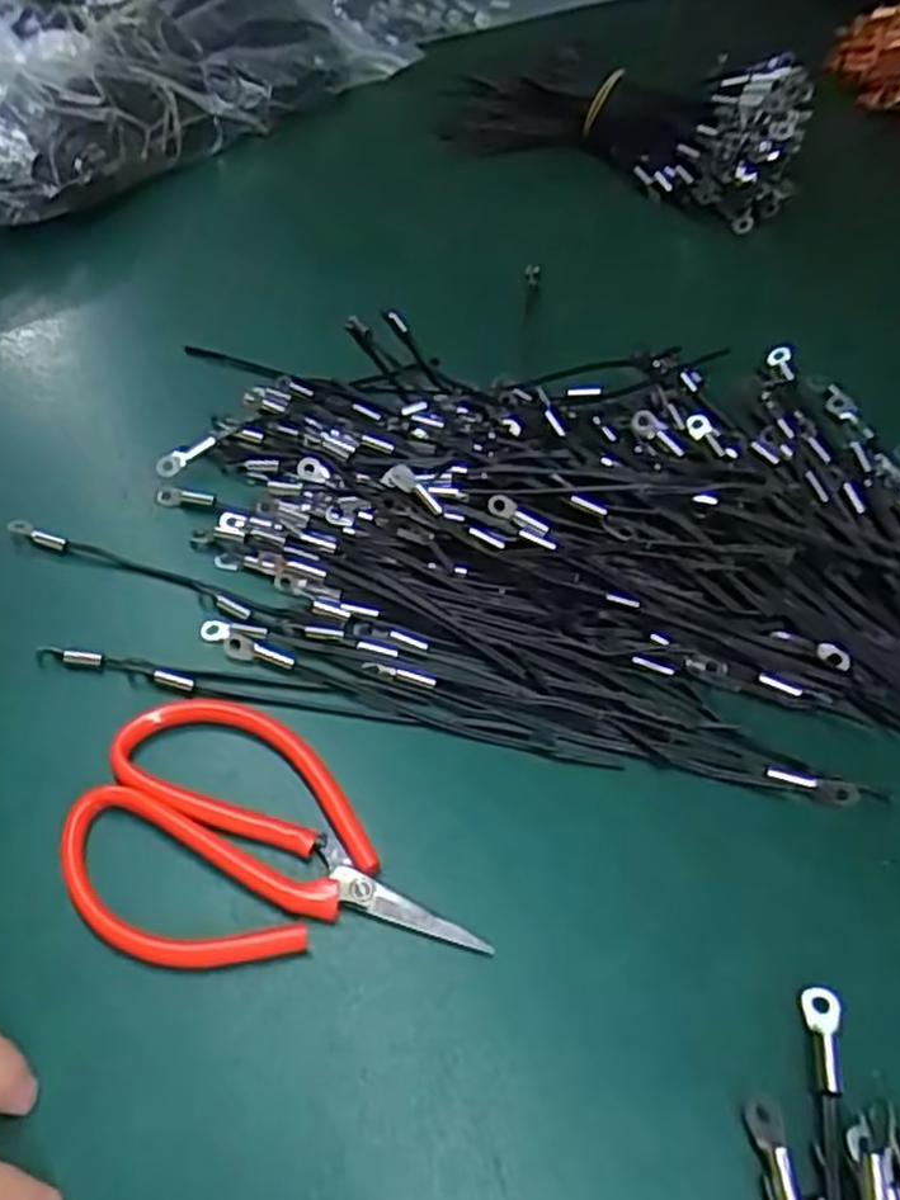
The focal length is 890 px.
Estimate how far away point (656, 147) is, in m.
0.423
